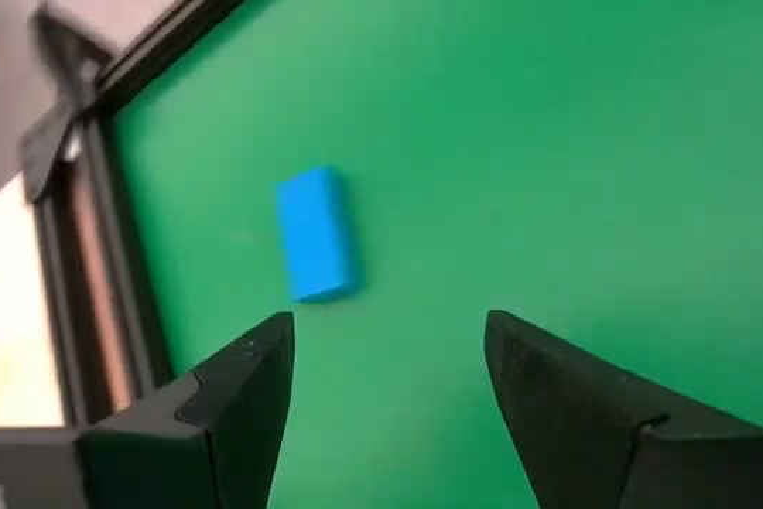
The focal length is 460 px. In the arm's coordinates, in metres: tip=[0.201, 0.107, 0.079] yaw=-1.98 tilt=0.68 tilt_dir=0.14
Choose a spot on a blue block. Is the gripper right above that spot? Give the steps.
Blue block: pixel (314, 232)
Going straight down, the gripper lands at: (459, 347)
Error right in the picture ≈ -0.062 m
Error up in the picture ≈ 0.054 m
Picture right, in the arm's axes = (cos(yaw), sin(yaw)) = (cos(-1.98), sin(-1.98)) = (-0.398, -0.917)
Picture up, in the arm's axes = (-sin(yaw), cos(yaw)) = (0.917, -0.398)
Move = error right × picture right + error up × picture up = -0.062 × (-0.398, -0.917) + 0.054 × (0.917, -0.398) = (0.074, 0.035) m
New position = tip + move = (0.201, 0.107) + (0.074, 0.035) = (0.275, 0.142) m
Distance to move = √(0.074² + 0.035²) = 0.082 m
Lined up (within 0.02 m)? 0.082 ≥ 0.02, so no
